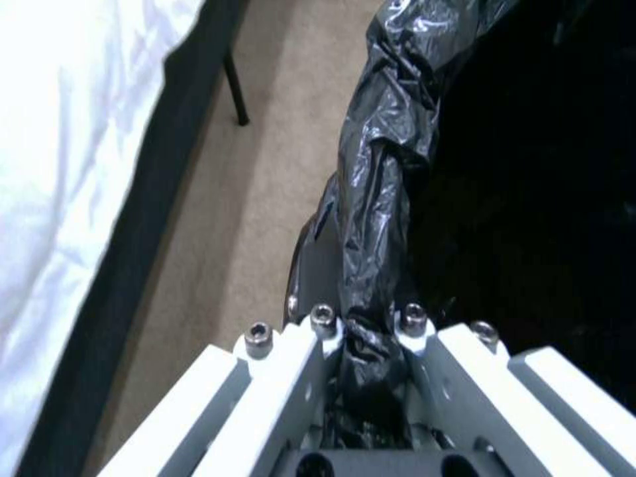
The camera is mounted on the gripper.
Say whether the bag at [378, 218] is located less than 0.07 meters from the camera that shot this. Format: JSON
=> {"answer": false}
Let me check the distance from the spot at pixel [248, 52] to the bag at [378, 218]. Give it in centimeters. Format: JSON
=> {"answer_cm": 93.0}
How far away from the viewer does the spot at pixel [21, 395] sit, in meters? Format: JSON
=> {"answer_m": 0.193}
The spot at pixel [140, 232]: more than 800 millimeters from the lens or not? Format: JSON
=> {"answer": false}
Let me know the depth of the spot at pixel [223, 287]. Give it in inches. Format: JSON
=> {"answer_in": 23.1}
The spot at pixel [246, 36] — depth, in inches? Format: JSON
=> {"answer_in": 37.9}
